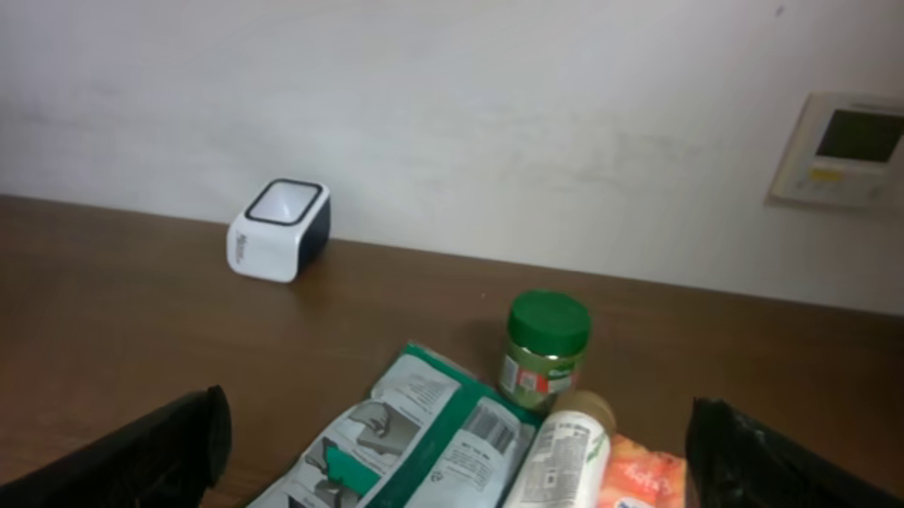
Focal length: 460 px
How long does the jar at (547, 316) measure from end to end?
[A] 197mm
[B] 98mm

[B]

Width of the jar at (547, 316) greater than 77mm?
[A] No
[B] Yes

[A]

